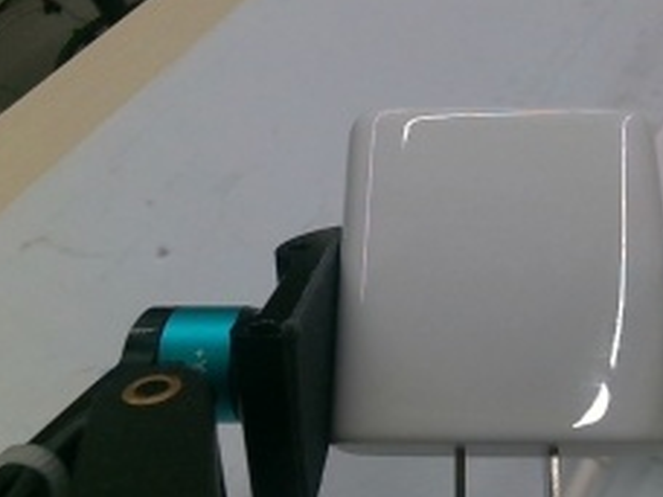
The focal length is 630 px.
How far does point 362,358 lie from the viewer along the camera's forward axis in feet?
0.295

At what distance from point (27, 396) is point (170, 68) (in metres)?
0.197

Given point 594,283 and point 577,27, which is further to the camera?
point 577,27

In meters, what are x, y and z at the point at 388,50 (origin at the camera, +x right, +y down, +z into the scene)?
(0.033, -0.110, 0.354)

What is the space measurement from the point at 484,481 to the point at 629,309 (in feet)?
0.487

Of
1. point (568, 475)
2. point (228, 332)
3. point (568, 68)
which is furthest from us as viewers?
point (568, 68)

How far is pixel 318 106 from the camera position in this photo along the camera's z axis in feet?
1.115

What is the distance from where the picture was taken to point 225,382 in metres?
0.082

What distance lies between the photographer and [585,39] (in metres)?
0.328

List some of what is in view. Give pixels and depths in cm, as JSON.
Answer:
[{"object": "white plug adapter", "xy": [501, 277], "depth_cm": 8.8}]

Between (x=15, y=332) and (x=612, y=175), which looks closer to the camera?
(x=612, y=175)

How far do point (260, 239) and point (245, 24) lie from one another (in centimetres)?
16.3

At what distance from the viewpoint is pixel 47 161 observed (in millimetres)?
369

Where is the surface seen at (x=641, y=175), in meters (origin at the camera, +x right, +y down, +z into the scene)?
(0.047, -0.011, 0.089)

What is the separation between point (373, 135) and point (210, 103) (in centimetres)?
27.3

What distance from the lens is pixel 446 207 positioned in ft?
0.308

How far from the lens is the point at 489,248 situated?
90mm

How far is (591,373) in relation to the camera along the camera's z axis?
0.081m
